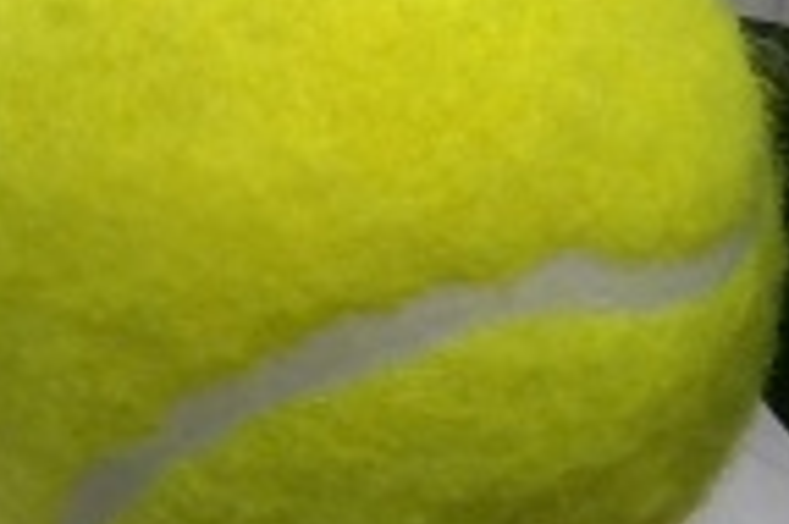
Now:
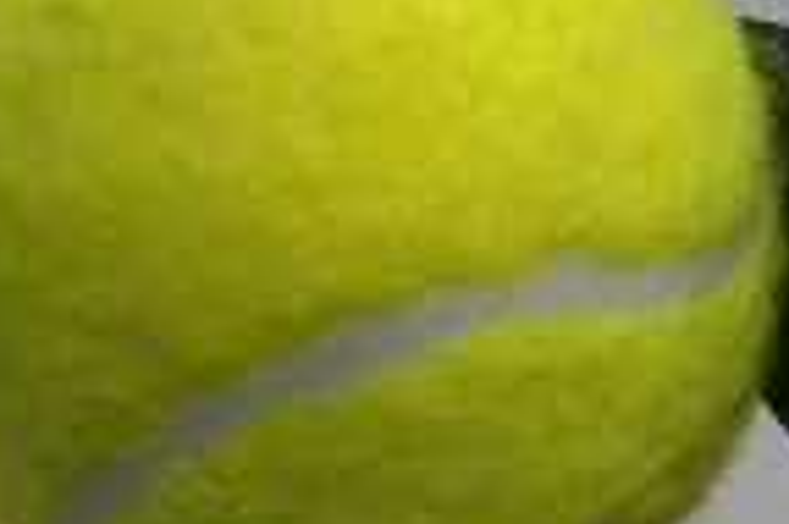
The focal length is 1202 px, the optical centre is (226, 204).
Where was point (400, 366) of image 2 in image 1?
moved
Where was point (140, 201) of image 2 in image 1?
moved
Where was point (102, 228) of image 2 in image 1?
moved
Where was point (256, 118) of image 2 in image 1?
moved
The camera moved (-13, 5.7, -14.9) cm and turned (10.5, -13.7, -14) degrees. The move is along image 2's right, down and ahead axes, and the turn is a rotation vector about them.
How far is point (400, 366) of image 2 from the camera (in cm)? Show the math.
In image 1: it moved, so can't triangulate
Estimated depth ≈ 5.9 cm
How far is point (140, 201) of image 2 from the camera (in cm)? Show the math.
In image 1: it moved, so can't triangulate
Estimated depth ≈ 6.0 cm
